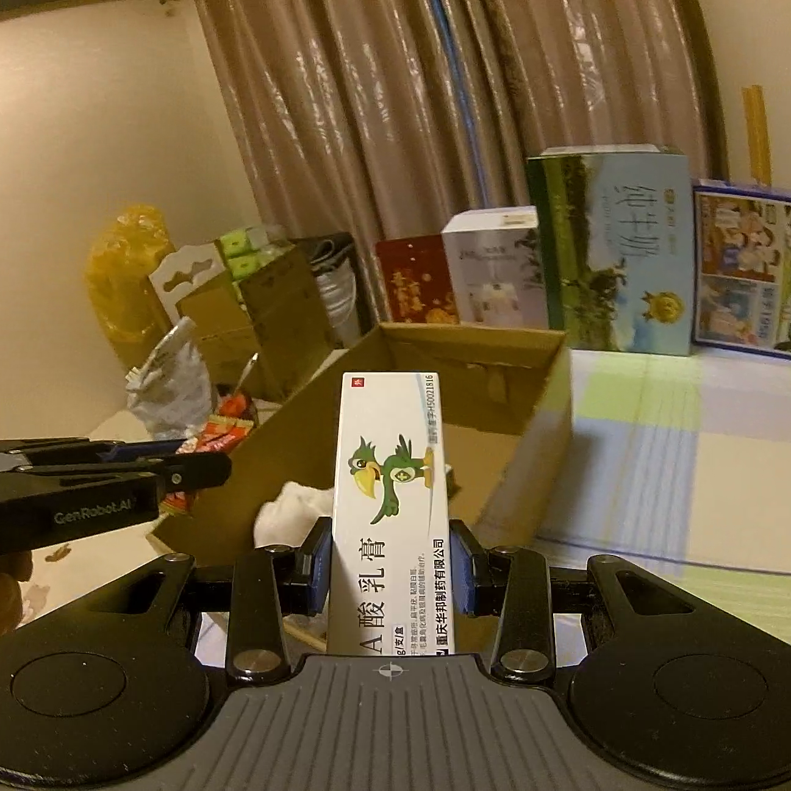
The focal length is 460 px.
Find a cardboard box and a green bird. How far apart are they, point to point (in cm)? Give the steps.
Cardboard box: pixel (389, 561), depth ≈ 12.7 cm
Green bird: pixel (399, 467), depth ≈ 14.4 cm
Offset across the image ≈ 2.6 cm
Depth offset = 14.4 − 12.7 = 1.7 cm
Distance = √(offset across the image² + depth offset²) = √(2.6² + 1.7²) = 3.1 cm
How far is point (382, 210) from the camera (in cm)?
157.3
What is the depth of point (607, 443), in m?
0.443
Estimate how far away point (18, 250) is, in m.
1.077
